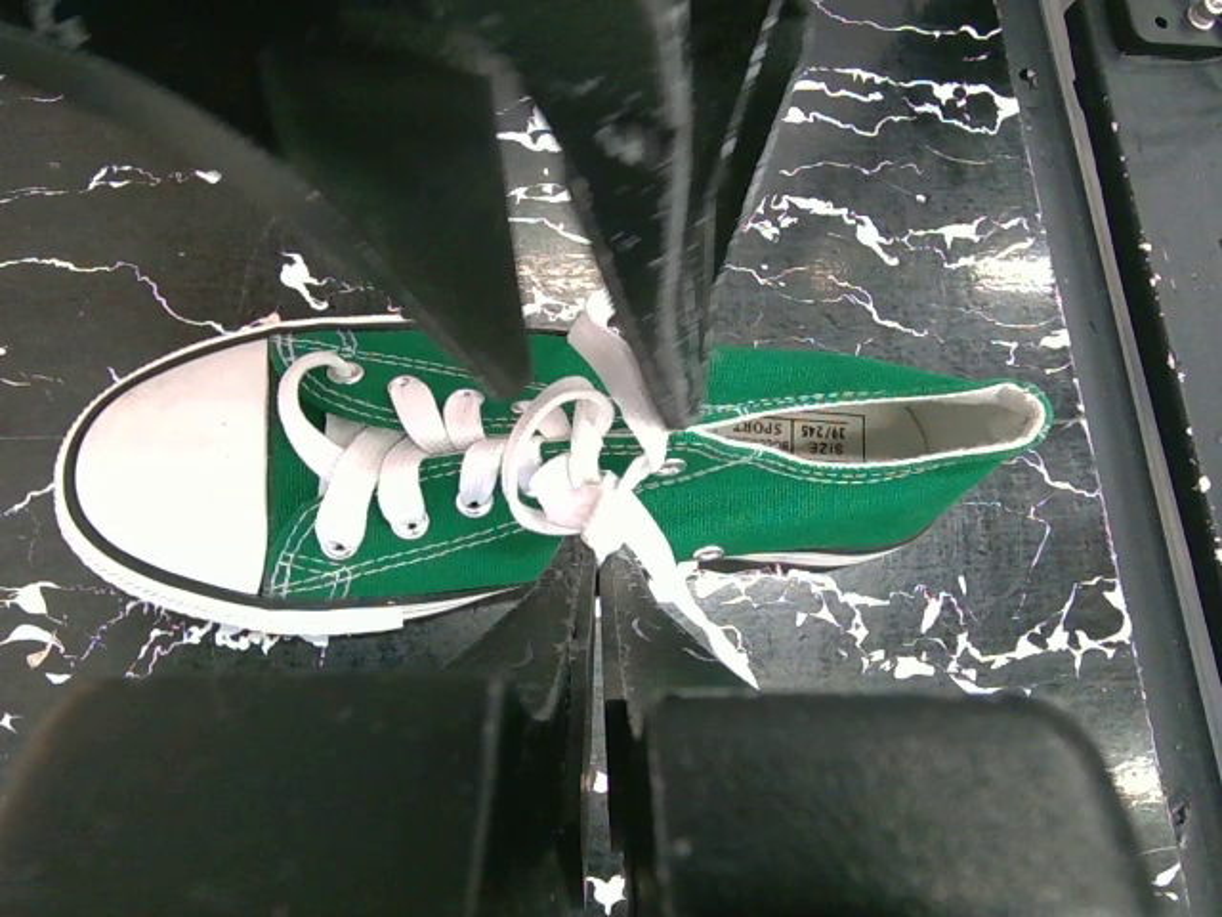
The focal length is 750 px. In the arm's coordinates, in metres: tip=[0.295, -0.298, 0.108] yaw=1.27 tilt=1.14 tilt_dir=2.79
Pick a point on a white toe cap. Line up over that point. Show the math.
White toe cap: pixel (172, 459)
Spot straight below the gripper: (568, 604)
Error right in the image ≈ -0.106 m
Error up in the image ≈ 0.029 m
Image right, in the arm's axes = (cos(yaw), sin(yaw)) = (cos(1.27), sin(1.27)) = (0.296, 0.955)
Image up, in the arm's axes = (-sin(yaw), cos(yaw)) = (-0.955, 0.296)
Move = error right × image right + error up × image up = -0.106 × (0.296, 0.955) + 0.029 × (-0.955, 0.296) = (-0.059, -0.093) m
New position = tip + move = (0.295, -0.298) + (-0.059, -0.093) = (0.236, -0.391) m
Length of the move = √((-0.059)² + (-0.093)²) = 0.110 m
Already lined up (within 0.02 m)? 0.110 ≥ 0.02, so no
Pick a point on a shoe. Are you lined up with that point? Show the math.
Shoe: pixel (277, 482)
Spot straight below the gripper: (568, 604)
Error right in the image ≈ -0.079 m
Error up in the image ≈ 0.025 m
Image right, in the arm's axes = (cos(yaw), sin(yaw)) = (cos(1.27), sin(1.27)) = (0.296, 0.955)
Image up, in the arm's axes = (-sin(yaw), cos(yaw)) = (-0.955, 0.296)
Move = error right × image right + error up × image up = -0.079 × (0.296, 0.955) + 0.025 × (-0.955, 0.296) = (-0.047, -0.068) m
New position = tip + move = (0.295, -0.298) + (-0.047, -0.068) = (0.248, -0.366) m
Length of the move = √((-0.047)² + (-0.068)²) = 0.083 m
Lined up (within 0.02 m)? 0.083 ≥ 0.02, so no
